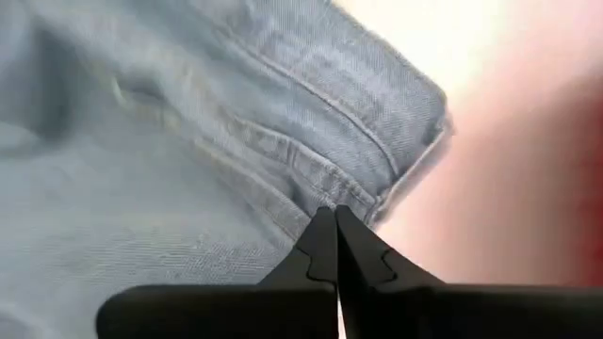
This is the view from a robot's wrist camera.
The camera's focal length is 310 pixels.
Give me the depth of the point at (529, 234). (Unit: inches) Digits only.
8.9
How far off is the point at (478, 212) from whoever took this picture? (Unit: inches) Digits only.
9.0
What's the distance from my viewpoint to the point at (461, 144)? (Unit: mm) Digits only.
240
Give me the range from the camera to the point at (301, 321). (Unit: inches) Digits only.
1.4
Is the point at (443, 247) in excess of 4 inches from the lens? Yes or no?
yes
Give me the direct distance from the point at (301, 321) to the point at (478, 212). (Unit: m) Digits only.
0.234
